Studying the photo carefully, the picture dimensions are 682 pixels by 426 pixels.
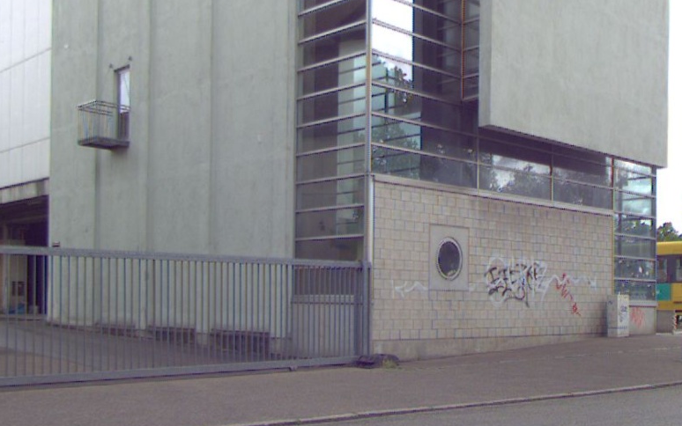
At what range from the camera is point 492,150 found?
67.4 feet

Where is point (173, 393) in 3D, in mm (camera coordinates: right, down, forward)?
(-2272, 2370, 11730)

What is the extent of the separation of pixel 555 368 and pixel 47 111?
19466 millimetres

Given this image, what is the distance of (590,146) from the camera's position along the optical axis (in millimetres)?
21884

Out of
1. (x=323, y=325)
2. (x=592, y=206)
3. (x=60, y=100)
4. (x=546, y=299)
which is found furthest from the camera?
(x=60, y=100)

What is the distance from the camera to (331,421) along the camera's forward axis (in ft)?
31.5

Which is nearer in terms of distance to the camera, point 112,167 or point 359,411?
point 359,411

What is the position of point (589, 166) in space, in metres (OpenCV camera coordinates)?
(6.75, -1.20, 23.52)

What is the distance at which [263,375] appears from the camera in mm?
13817

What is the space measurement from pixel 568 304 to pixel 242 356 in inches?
375

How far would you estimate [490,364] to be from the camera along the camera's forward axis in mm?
15533

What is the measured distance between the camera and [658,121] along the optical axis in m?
23.9

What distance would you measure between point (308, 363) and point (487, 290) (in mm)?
6053

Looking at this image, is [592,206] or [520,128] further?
[592,206]

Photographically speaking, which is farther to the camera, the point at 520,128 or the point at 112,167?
the point at 112,167

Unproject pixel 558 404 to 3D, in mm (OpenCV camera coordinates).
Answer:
(2796, 2355, 10875)

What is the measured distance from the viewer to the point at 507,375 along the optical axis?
14042mm

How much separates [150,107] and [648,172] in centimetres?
1448

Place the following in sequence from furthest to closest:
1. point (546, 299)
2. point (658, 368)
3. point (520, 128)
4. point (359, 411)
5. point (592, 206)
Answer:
point (592, 206), point (546, 299), point (520, 128), point (658, 368), point (359, 411)

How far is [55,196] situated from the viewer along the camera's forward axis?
27.5 m

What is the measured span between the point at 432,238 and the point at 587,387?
21.1ft

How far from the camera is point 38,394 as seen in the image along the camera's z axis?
37.1ft

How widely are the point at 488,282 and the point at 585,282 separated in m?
4.24
